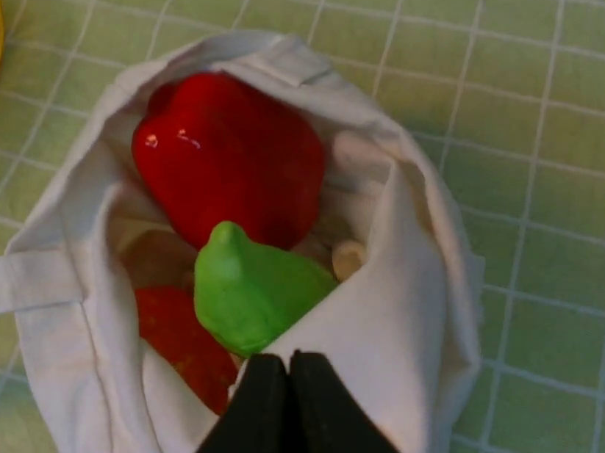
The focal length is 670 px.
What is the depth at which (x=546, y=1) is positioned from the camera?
430 mm

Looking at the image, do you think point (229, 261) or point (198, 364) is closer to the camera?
point (229, 261)

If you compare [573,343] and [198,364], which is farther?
[573,343]

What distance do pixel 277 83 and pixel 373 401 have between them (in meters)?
0.135

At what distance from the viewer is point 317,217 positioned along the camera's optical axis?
33.6cm

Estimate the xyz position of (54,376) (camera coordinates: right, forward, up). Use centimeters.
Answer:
(-9.5, 25.2, -5.8)

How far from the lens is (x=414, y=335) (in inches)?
8.23

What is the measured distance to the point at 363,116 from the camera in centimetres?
25.6

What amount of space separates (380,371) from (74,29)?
330mm

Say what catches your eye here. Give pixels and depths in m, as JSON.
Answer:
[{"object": "bag", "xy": [406, 321], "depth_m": 0.210}]

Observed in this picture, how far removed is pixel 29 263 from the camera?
0.271 meters

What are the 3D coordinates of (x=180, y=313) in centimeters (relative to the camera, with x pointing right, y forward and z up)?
(-5.3, 28.8, -3.8)

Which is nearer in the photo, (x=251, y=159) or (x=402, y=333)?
(x=402, y=333)

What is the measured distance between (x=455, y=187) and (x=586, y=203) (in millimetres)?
70

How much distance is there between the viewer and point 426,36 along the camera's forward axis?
422 mm

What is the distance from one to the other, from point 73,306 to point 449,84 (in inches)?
10.16

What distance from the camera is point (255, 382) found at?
0.101m

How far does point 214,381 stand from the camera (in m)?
0.268
